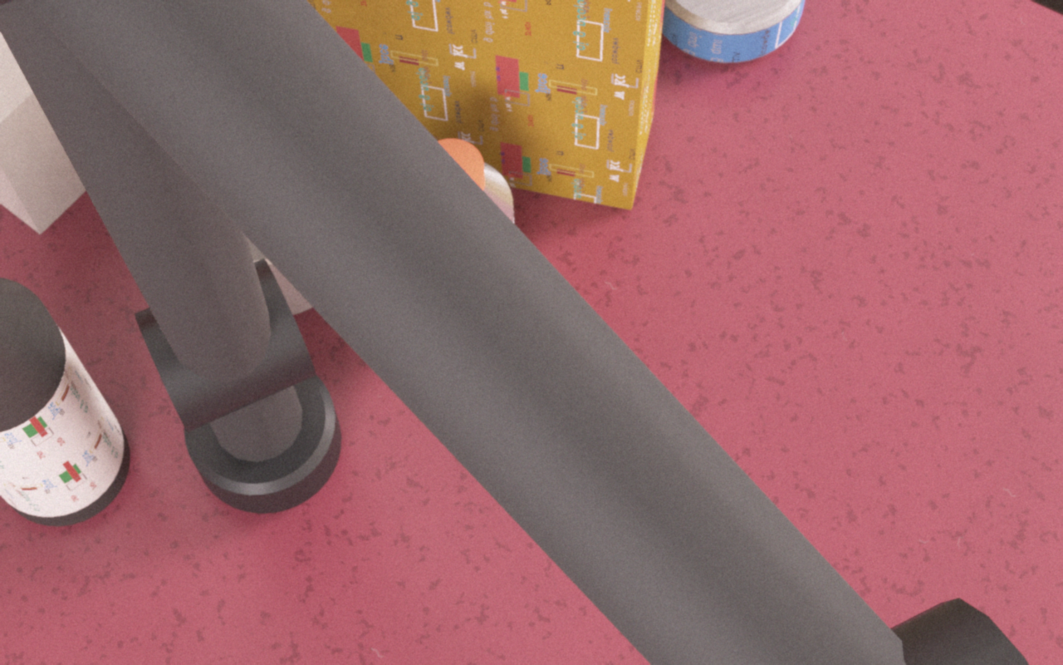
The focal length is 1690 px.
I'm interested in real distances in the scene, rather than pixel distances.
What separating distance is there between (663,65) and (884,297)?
0.582ft

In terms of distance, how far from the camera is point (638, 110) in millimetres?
795

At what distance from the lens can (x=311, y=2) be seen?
2.542 ft

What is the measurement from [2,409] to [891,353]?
426mm

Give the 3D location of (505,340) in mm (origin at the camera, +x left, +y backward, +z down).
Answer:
(5, -328, 2)

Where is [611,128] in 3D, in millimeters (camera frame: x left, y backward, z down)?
(-39, -814, -98)

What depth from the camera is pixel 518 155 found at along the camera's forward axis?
85.7cm

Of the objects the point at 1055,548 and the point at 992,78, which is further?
the point at 992,78

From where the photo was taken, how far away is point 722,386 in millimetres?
840

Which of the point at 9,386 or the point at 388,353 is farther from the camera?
the point at 9,386

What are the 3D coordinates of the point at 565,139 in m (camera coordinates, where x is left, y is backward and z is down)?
(-0.017, -0.832, -0.095)

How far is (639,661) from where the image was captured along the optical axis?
782 millimetres

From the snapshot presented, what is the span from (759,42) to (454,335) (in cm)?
61.1

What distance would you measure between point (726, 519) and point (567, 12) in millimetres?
439

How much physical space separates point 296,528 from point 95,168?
1.246 feet

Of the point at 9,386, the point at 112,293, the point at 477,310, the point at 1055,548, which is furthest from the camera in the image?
the point at 112,293

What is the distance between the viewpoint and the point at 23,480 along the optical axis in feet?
2.47

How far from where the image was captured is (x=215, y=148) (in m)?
0.33

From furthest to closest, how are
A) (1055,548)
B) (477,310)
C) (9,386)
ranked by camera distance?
1. (1055,548)
2. (9,386)
3. (477,310)

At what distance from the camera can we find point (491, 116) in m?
0.83

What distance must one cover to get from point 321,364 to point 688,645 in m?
0.53

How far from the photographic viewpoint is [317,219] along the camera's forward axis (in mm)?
325
